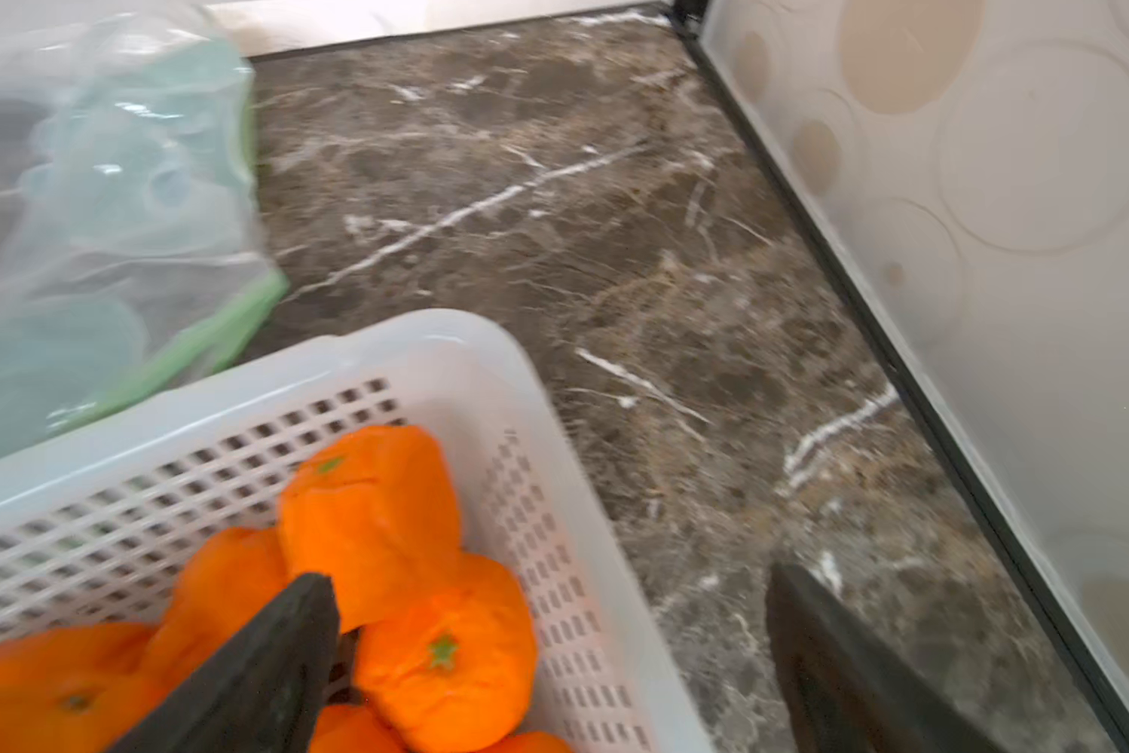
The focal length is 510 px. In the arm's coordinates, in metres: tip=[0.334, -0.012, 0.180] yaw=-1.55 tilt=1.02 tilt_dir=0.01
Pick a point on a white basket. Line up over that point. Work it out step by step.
White basket: at (52, 539)
Where the gripper would land: (543, 620)
Gap right in the picture ≈ -0.179 m
Gap up in the picture ≈ 0.020 m
Picture right, in the arm's axes = (cos(yaw), sin(yaw)) = (cos(-1.55), sin(-1.55)) = (0.021, -1.000)
Picture up, in the arm's axes = (-sin(yaw), cos(yaw)) = (1.000, 0.021)
Move = gap right × picture right + gap up × picture up = -0.179 × (0.021, -1.000) + 0.020 × (1.000, 0.021) = (0.016, 0.179) m
Target = tip + move = (0.334, -0.012) + (0.016, 0.179) = (0.350, 0.167) m
Distance to move = √(0.016² + 0.179²) = 0.180 m
Lined up before moving (within 0.02 m)? 0.180 ≥ 0.02, so no
